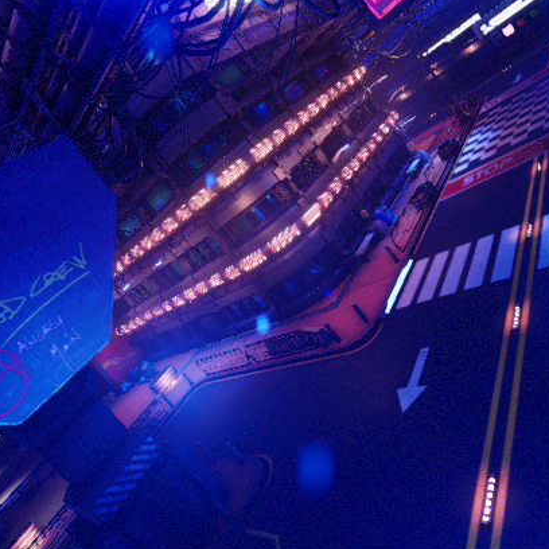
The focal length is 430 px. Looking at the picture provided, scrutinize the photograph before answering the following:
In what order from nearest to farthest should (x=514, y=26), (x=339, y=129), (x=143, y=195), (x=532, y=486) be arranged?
1. (x=532, y=486)
2. (x=514, y=26)
3. (x=143, y=195)
4. (x=339, y=129)

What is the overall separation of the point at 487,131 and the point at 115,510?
3327 centimetres

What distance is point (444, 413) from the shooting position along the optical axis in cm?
1324

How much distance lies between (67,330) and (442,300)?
551 inches

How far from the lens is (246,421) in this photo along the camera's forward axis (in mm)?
20266

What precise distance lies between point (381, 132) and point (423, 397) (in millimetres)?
24101

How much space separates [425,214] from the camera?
26.4 metres

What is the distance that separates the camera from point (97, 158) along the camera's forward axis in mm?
17013

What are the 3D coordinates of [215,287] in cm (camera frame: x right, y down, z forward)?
(-398, 75, 2841)

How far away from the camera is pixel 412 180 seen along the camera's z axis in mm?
34066

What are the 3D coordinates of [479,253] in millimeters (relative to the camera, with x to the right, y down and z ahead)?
(8596, -984, 19222)

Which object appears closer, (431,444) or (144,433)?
(431,444)

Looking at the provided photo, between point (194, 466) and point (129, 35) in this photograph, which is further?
point (194, 466)

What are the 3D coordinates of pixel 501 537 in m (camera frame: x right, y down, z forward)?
(4.51, 5.26, 9.66)

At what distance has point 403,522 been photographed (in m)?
11.3

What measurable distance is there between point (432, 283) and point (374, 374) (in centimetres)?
541

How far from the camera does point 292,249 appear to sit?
25.5 m

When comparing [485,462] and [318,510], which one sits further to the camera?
[318,510]

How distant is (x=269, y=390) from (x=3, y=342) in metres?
13.1

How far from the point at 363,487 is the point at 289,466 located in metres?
3.52

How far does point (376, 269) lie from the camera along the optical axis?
80.2 feet

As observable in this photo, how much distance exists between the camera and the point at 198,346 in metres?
34.5

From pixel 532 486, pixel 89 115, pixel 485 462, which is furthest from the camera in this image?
pixel 89 115
